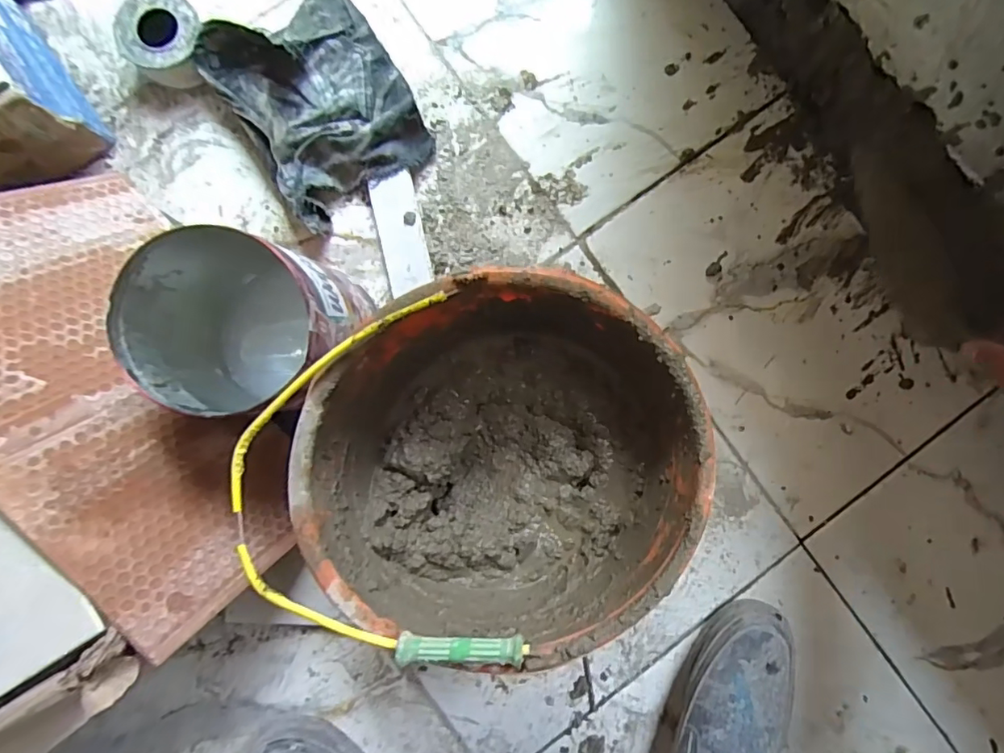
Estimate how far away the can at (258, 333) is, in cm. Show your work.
Edges: (106, 312), (373, 311)
Physical span ≈ 23.9 cm
Span in the image = √((373 - 106)² + (312 - 311)²) = 267 px
Focal length ≈ 530 px
Depth = focal length · physical span / span in the image = 530 · 23.9 / 267 = 47.4 cm
